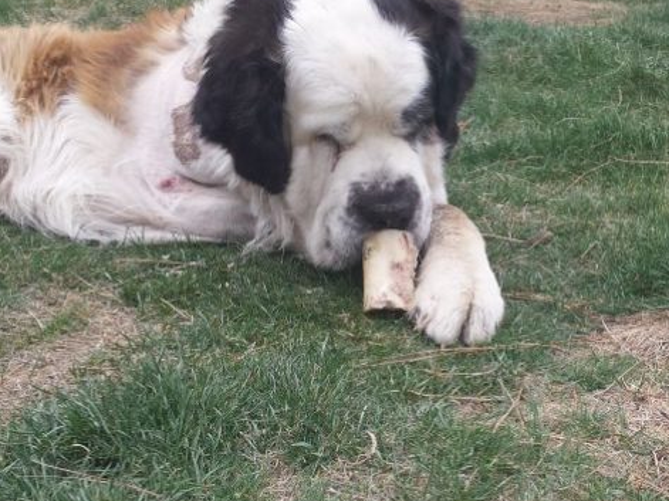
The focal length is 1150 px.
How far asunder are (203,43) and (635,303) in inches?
69.9

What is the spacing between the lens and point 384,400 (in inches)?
112

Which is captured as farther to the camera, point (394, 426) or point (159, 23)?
point (159, 23)

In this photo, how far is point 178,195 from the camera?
4.14m

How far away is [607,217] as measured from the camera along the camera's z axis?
4276 mm

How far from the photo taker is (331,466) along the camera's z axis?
260 centimetres

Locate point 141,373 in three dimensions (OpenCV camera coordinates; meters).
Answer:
(-0.46, 0.30, 2.83)

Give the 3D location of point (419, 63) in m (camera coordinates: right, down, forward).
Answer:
(0.27, -0.58, 3.60)

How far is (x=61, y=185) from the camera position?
166 inches

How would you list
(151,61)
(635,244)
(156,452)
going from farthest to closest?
1. (151,61)
2. (635,244)
3. (156,452)

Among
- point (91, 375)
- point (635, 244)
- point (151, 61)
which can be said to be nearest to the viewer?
point (91, 375)

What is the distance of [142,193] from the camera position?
420 centimetres

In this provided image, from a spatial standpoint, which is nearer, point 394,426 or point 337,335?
point 394,426

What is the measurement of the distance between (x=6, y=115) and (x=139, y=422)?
2035 mm

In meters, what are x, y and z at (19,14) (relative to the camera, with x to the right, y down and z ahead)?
(-2.03, -1.53, 7.76)

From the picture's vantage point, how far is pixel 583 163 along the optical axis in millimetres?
4908

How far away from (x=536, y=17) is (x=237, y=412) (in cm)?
617

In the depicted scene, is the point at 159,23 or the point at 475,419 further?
the point at 159,23

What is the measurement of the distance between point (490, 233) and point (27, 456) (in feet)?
6.75

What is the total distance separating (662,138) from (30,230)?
273 cm

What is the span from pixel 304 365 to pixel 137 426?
495 millimetres

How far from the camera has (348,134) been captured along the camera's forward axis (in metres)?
3.58

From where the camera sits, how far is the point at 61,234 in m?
4.14
